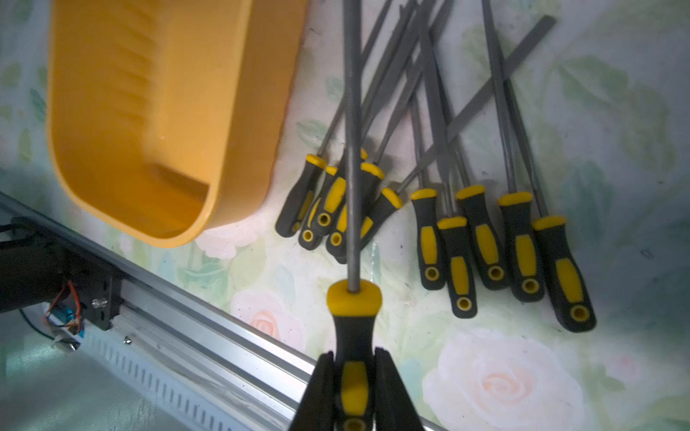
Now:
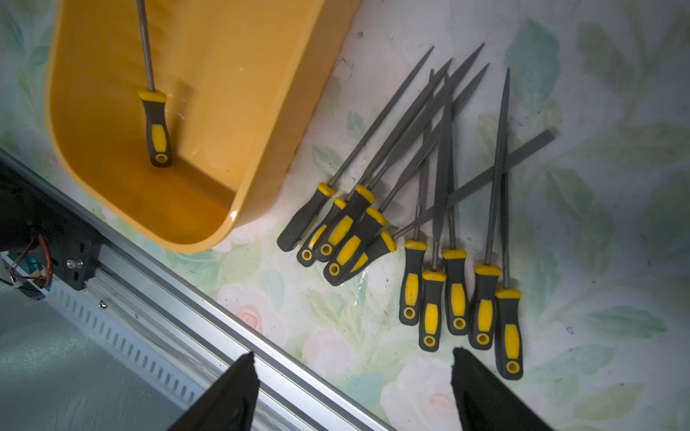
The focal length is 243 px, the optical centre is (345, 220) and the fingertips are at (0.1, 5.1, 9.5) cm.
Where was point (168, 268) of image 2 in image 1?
[182, 289]
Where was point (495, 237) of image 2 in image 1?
[514, 159]
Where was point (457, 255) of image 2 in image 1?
[473, 191]
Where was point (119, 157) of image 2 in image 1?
[117, 178]
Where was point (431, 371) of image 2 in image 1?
[477, 346]
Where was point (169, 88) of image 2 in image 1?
[161, 112]
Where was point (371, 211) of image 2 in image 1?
[364, 166]
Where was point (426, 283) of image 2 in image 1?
[443, 234]
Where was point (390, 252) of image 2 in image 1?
[397, 210]
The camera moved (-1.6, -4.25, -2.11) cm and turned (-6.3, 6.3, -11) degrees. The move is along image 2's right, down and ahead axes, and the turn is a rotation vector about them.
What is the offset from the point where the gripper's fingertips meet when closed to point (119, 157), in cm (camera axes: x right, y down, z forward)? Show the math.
Match in image 1: (117, 178)
Lens distortion: small
Without the rotation = (117, 178) rotated by (6.3, -6.3, 11) degrees = (68, 90)
Parallax in y = 90 - 157 = -67 px
Pixels from centre = 90 - 220 = -130 px
Depth = (focal length · move down - pixels from centre · move ahead) / parallax = (243 · (-4.25) - (-130) · (-2.11)) / (-67) = (-1032.75 - 274.3) / (-67) = -1307.05 / (-67) = 19.5 cm
Right of the camera ≈ -18.3 cm
Down from the camera ≈ -4.7 cm
From the fingertips = (right, down, depth) - fingertips = (-18.3, -4.7, 19.5) - (0.1, 5.1, 9.5) = (-18.4, -9.8, 10.0) cm
If I closed now, would that point be between the fingertips? no
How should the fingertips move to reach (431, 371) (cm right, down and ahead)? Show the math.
Match in image 1: (477, 346)
Lens distortion: small, but non-square pixels can throw off triangulation
Estimated depth ≈ 20.1 cm
Right of the camera ≈ 7.2 cm
Down from the camera ≈ 11.7 cm
From the fingertips = (right, down, depth) - fingertips = (7.2, 11.7, 20.1) - (0.1, 5.1, 9.5) = (7.1, 6.6, 10.6) cm
If I closed now, would that point be between the fingertips? no
